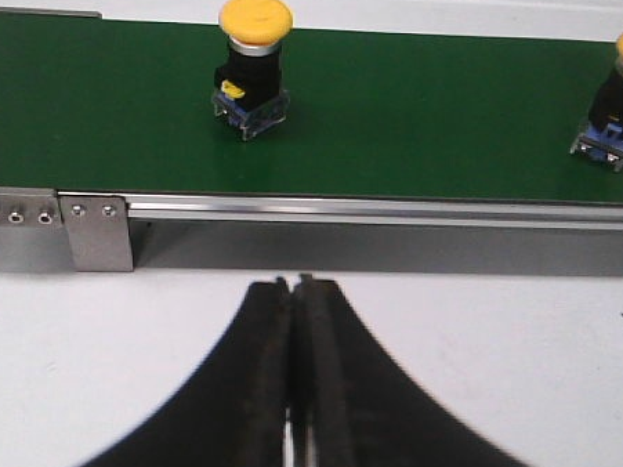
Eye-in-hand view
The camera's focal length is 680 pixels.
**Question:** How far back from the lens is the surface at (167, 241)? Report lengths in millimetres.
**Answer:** 419 millimetres

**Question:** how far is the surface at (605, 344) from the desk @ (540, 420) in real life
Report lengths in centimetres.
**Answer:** 6.9 centimetres

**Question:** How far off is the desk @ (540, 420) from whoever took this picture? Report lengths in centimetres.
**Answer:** 38.1 centimetres

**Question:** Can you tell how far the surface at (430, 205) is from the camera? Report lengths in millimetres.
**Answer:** 373 millimetres

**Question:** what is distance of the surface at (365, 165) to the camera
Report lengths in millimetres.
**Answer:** 380 millimetres

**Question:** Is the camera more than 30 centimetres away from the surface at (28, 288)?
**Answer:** Yes

